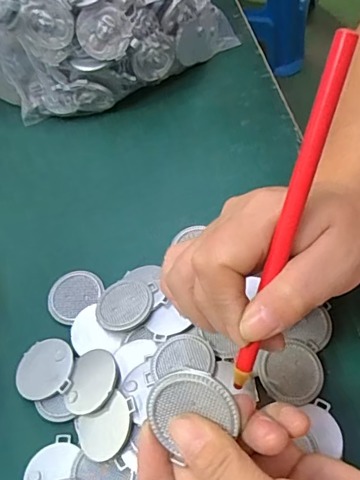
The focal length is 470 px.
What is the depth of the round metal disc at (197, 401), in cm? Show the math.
Endpoints: (152, 431), (232, 394)
True span ≈ 3.8 cm
Apparent span = √((232 − 152)² + (431 − 394)²) = 88 px
Distance from the camera = focal length × true span / apparent span = 470 × 3.8 / 88 = 20.3 cm
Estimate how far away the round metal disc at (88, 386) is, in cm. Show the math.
Endpoints: (103, 349), (81, 415)
True span ≈ 4.4 cm
Apparent span = √((103 − 81)² + (415 − 349)²) = 70 px
Distance from the camera = focal length × true span / apparent span = 470 × 4.4 / 70 = 29.5 cm
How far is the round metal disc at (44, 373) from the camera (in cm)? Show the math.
Endpoints: (44, 339), (44, 399)
True span ≈ 4.0 cm
Apparent span = 399 − 339 = 60 px
Distance from the camera = focal length × true span / apparent span = 470 × 4.0 / 60 = 31.3 cm
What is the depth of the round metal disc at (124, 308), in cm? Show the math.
Endpoints: (96, 305), (153, 305)
True span ≈ 4.0 cm
Apparent span = 153 − 96 = 57 px
Distance from the camera = focal length × true span / apparent span = 470 × 4.0 / 57 = 33.0 cm
